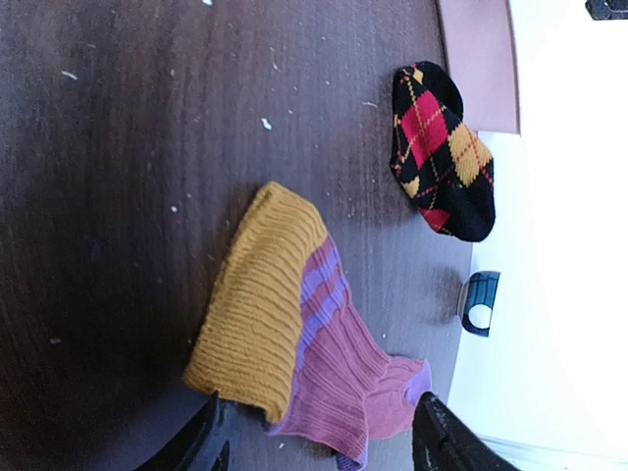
1. Does the surface at (300, 388) or the surface at (483, 210) sit farther from the camera?
surface at (483, 210)
2. which of the surface at (142, 245) and the surface at (462, 83) does the camera see from farther away
surface at (462, 83)
3. What is the distance between the camera and the surface at (581, 114)? Use centimetres. Number only.
44.7
4. Along the viewing direction, how far away is the surface at (577, 42)? Use centimetres. Number only.
41.7
5. How far does the surface at (144, 101) lie from the point of view of this shot? Use centimetres. Number only.
7.7
6. Let me check the distance from the surface at (577, 42) to the surface at (483, 210). Use centimetres. Number only.
55.2
7. How far is the surface at (142, 245) to the surface at (462, 83)? Use centimetres. Number only.
36.1
8. How far apart, point to point, are the surface at (300, 388) and the surface at (581, 114)? Use centimetres. Number only.
64.1
